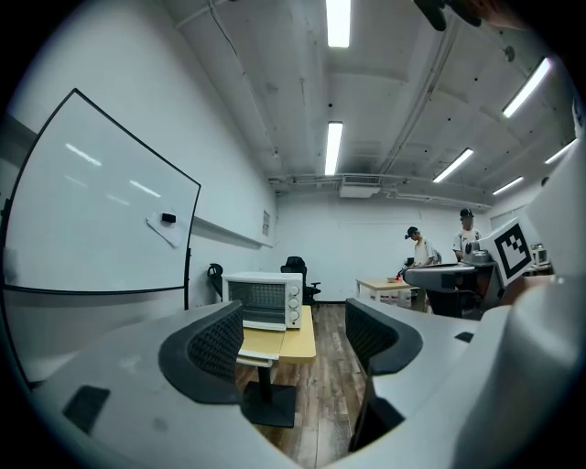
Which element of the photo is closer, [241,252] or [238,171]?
[238,171]

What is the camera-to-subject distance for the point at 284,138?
2.208 metres

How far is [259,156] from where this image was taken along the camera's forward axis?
2399mm

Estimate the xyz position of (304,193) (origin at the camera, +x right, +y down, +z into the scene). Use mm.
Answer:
(255, -1138, 3796)

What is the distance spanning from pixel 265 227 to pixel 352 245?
2.150m

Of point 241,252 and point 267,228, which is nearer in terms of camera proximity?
point 241,252

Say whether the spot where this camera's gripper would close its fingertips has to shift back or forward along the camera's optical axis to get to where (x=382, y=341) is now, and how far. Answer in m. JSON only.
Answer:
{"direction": "back", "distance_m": 0.064}

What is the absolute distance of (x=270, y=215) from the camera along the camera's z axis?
3.343 metres

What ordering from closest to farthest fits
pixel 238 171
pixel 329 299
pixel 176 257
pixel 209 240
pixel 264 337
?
pixel 264 337 → pixel 176 257 → pixel 209 240 → pixel 238 171 → pixel 329 299

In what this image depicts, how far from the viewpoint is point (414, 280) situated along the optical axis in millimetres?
153

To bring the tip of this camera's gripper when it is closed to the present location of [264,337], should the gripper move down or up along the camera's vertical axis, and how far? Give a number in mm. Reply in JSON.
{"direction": "down", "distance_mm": 403}

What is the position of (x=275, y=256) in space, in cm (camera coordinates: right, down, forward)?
(-52.5, 57.3, 352.4)

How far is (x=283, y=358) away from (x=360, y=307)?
519 millimetres

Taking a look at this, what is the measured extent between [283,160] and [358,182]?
176.1 cm

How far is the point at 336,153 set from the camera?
1958 millimetres

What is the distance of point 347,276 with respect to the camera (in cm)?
318.6

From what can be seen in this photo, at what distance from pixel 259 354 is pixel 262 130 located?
2.579m

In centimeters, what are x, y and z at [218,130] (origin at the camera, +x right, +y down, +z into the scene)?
(-94.2, -126.9, 132.5)

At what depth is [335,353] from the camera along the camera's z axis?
123.3 cm

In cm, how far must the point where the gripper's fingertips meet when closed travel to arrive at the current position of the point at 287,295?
56.7

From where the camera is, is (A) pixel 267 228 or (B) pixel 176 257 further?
(A) pixel 267 228

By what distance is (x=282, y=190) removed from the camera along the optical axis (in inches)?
146.75

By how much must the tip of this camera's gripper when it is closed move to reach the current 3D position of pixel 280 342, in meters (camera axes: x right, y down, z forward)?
(-0.070, 0.399, 0.378)

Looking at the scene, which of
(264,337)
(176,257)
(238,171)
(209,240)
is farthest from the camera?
(238,171)

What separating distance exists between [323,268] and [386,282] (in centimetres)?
164.1

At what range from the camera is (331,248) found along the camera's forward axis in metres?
3.381

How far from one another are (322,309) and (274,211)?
2669 mm
